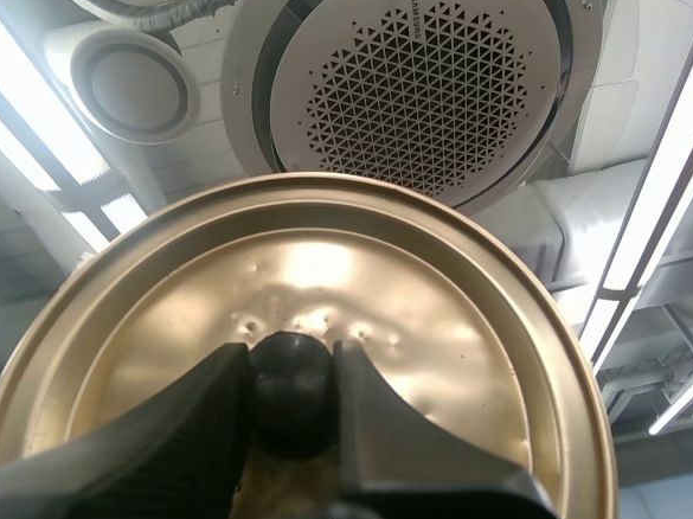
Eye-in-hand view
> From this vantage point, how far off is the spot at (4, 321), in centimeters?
I'd estimate 231.1 cm.
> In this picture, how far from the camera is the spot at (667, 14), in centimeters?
That's 148.9 cm.
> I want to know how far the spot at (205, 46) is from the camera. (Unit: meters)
It's roughly 1.542 m from the lens.
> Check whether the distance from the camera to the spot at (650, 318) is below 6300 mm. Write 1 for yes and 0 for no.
1
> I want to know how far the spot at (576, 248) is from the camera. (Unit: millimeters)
The camera is 2062 mm from the spot at (576, 248).
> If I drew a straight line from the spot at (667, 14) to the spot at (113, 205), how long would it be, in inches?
Best guess: 73.3 in.
